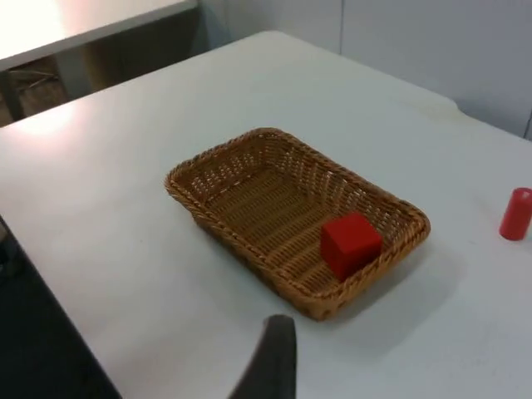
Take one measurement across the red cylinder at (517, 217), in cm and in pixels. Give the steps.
Physical size: about 6.6 cm
Endpoints: (510, 239), (527, 188)
Apparent size = sqrt((527 - 510)^2 + (239 - 188)^2) = 54 px
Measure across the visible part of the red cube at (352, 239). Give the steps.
Physical size: about 6.7 cm
Endpoints: (323, 259), (372, 226)
Apparent size = sqrt((372 - 323)^2 + (259 - 226)^2) = 59 px
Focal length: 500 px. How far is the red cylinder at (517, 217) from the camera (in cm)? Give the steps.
Distance from the camera = focal length * physical size / apparent size = 500 * 6.6 / 54 = 61.1 cm
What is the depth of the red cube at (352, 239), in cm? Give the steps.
Distance from the camera = focal length * physical size / apparent size = 500 * 6.7 / 59 = 56.8 cm
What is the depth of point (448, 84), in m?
0.878
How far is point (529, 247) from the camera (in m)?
0.597
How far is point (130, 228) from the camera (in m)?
0.656
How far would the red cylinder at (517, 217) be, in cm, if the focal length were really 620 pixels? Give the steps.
Distance from the camera = focal length * physical size / apparent size = 620 * 6.6 / 54 = 75.8 cm
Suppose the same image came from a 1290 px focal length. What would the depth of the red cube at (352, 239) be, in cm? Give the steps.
Distance from the camera = focal length * physical size / apparent size = 1290 * 6.7 / 59 = 146.5 cm
